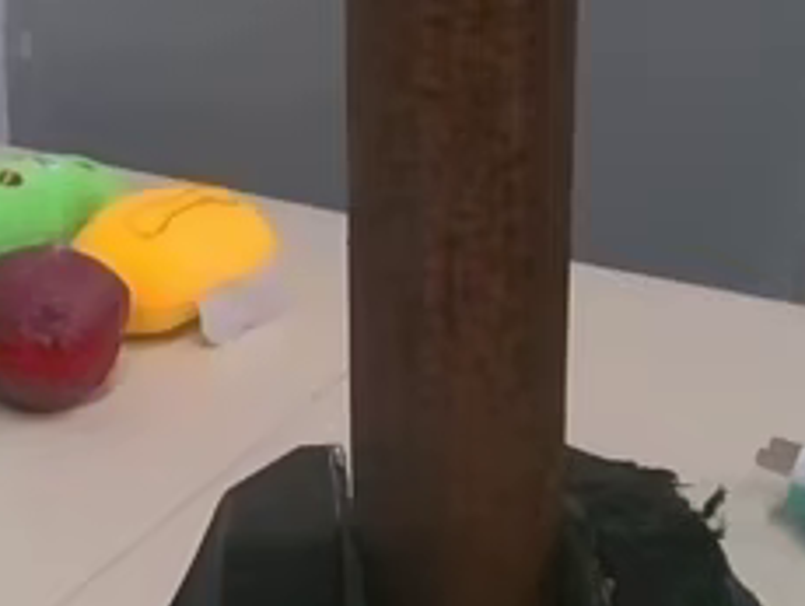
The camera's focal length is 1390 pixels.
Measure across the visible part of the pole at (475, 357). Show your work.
Actual size ~ 1.1 cm
Opposite edges: (355, 357), (565, 357)
Apparent size = 565 - 355 = 210 px
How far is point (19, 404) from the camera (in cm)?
45.8
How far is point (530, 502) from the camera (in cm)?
7.4
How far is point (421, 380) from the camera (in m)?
0.072
